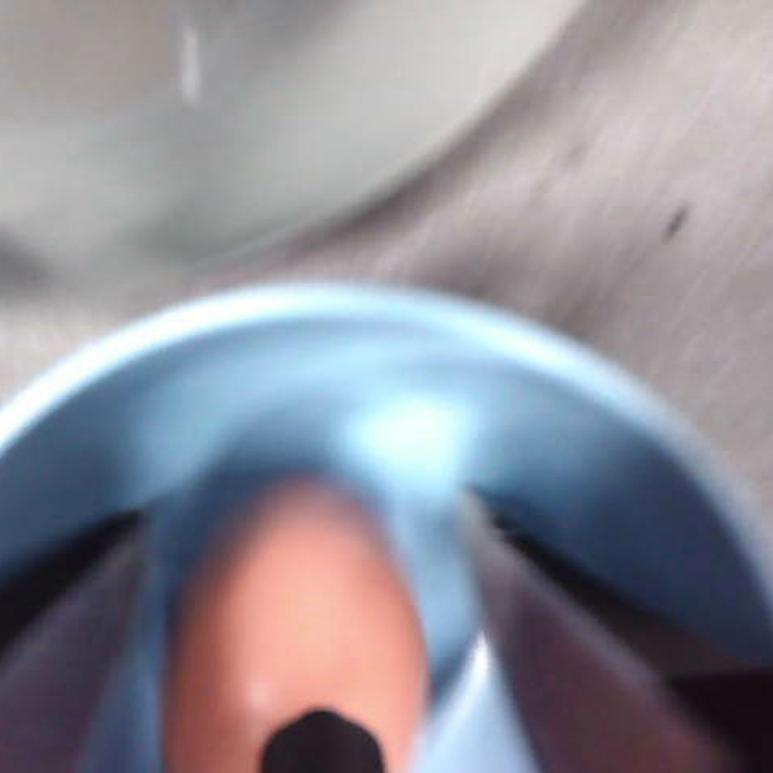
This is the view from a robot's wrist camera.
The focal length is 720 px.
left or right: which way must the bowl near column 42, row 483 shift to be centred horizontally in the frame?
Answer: right
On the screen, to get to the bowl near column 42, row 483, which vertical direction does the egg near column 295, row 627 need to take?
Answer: up
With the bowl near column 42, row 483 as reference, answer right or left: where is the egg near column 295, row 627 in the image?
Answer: right
